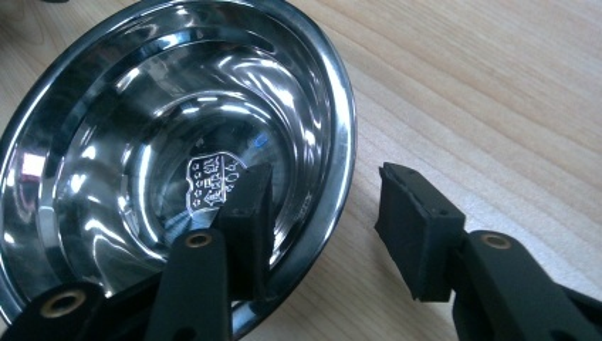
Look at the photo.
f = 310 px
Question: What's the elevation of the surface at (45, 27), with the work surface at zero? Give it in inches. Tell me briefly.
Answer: Measured up from the work surface, the surface at (45, 27) is at 0.0 in.

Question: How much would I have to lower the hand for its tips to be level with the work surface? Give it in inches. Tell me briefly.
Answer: The fingertips are 0.8 in off the work surface.

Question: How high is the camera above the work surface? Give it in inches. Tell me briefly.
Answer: The camera is 5.0 in above the work surface.

